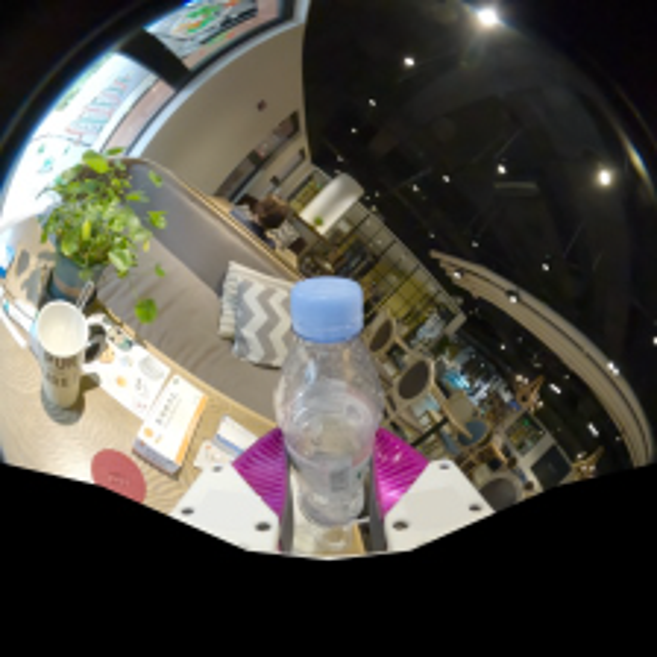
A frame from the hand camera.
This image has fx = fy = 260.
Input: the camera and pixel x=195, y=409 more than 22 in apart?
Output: No.
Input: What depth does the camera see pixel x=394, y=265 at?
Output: 602.0 cm.
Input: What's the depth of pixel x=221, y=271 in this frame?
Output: 125.0 cm.
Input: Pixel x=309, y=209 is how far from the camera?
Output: 464.8 cm.
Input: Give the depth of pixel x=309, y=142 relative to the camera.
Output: 390.8 cm.
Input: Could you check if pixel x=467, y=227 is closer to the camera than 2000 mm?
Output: No.
